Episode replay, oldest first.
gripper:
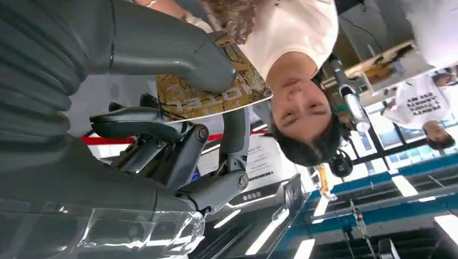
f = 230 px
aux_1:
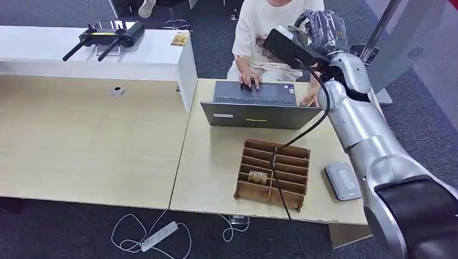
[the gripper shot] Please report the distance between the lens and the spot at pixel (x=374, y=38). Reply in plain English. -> Maybe 2.09 metres.
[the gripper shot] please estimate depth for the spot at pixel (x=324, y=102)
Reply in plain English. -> Roughly 0.58 metres from the viewpoint.
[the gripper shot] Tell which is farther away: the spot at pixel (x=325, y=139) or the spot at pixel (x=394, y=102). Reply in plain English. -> The spot at pixel (x=394, y=102) is more distant.
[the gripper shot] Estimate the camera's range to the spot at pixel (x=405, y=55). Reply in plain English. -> I'd say 2.16 metres.
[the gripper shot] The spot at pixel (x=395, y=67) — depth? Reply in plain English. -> That's 2.26 metres.
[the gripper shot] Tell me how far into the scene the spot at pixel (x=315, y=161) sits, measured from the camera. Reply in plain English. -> 0.59 metres, roughly.
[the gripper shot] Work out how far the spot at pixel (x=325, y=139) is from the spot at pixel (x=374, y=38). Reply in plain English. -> Estimated: 2.06 metres.
